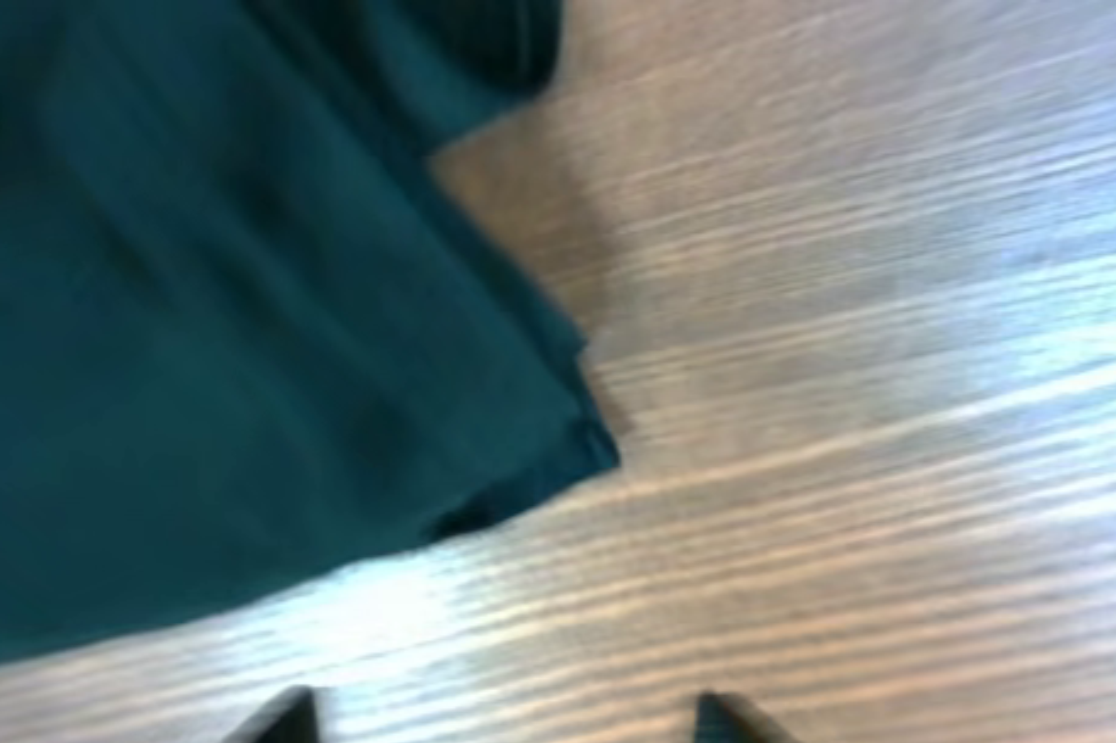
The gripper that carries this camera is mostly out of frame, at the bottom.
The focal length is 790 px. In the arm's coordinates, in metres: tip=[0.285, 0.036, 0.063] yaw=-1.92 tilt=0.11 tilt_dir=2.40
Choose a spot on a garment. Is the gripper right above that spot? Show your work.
Garment: at (169, 369)
Where the gripper would land: (543, 422)
Gap right in the picture ≈ -0.077 m
Gap up in the picture ≈ 0.009 m
Picture right, in the arm's axes = (cos(yaw), sin(yaw)) = (cos(-1.92), sin(-1.92)) = (-0.342, -0.940)
Picture up, in the arm's axes = (-sin(yaw), cos(yaw)) = (0.940, -0.342)
Move = gap right × picture right + gap up × picture up = -0.077 × (-0.342, -0.940) + 0.009 × (0.940, -0.342) = (0.035, 0.069) m
Goal = tip + move = (0.285, 0.036) + (0.035, 0.069) = (0.320, 0.105) m
Distance to move = √(0.035² + 0.069²) = 0.077 m
Lined up (within 0.02 m)? 0.077 ≥ 0.02, so no
